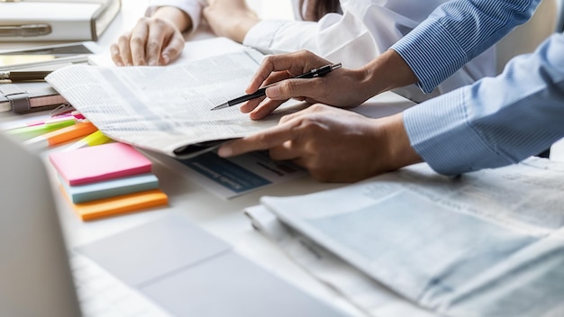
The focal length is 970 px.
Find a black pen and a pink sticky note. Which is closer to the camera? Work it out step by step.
Black pen: pixel (264, 89), depth ≈ 95.0 cm
Pink sticky note: pixel (99, 163), depth ≈ 82.6 cm
Comparison: 82.6 < 95.0
Answer: pink sticky note
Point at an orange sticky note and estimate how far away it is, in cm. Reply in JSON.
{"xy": [119, 204], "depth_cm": 78.6}
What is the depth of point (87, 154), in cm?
84.7
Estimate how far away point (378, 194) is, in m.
0.780
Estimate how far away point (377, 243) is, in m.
0.708
